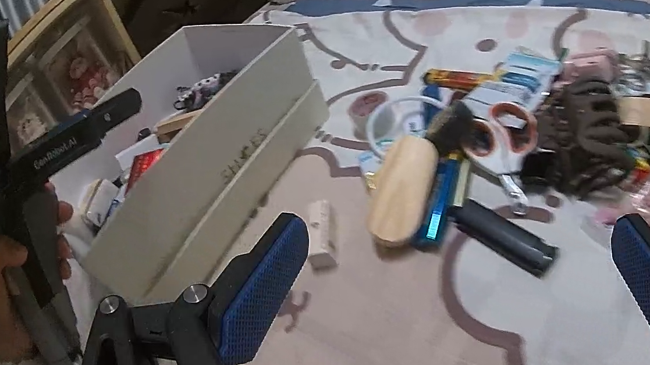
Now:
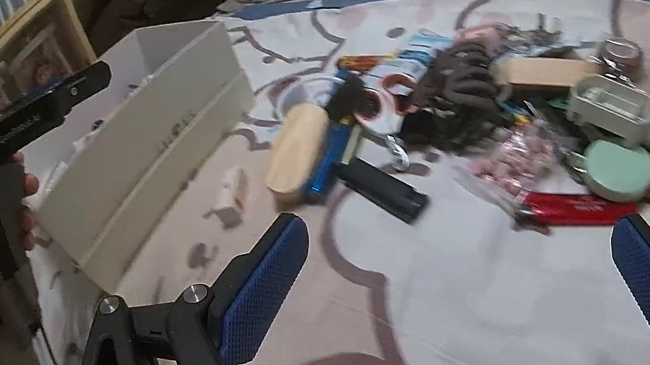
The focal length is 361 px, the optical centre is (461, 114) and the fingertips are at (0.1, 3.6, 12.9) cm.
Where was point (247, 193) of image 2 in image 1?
[337, 231]
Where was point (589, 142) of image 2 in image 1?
out of view
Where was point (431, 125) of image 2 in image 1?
[555, 168]
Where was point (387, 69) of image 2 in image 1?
[492, 94]
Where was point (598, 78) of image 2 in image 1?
out of view
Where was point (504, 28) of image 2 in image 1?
[614, 56]
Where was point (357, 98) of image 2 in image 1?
[465, 129]
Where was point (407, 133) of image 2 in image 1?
[529, 175]
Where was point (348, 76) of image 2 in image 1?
[449, 100]
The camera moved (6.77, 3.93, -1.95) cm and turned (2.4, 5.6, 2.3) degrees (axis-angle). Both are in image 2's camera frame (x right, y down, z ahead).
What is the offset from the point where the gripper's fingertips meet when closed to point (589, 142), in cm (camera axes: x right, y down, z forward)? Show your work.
In image 1: out of view, so can't triangulate
Estimated depth ≈ 23.7 cm
Right of the camera ≈ 8.8 cm
Down from the camera ≈ 2.0 cm
From the fingertips = (right, down, depth) - fingertips = (8.8, 2.0, 23.7) - (0.1, 3.6, 12.9) = (8.7, -1.6, 10.8) cm
Between the fingers? no
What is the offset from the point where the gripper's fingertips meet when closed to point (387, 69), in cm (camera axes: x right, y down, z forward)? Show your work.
In image 1: (492, 94)
Lens distortion: small
Corrected for the turn = (492, 94) rotated by (-2.4, -5.6, -2.3) degrees = (456, 109)
Parallax in x = 456 - 387 = 69 px
Pixels from centre = 456 - 461 = -5 px
Depth = (focal length × move right - pixels from centre × move ahead) / parallax = (361 × 6.77 - (-5) × (-1.95)) / 69 = (2443.97 - 9.75) / 69 = 2434.22 / 69 = 35.3 cm
Right of the camera ≈ -7.4 cm
Down from the camera ≈ -4.5 cm
From the fingertips = (right, down, depth) - fingertips = (-7.4, -4.5, 35.3) - (0.1, 3.6, 12.9) = (-7.5, -8.1, 22.4) cm
Between the fingers? no
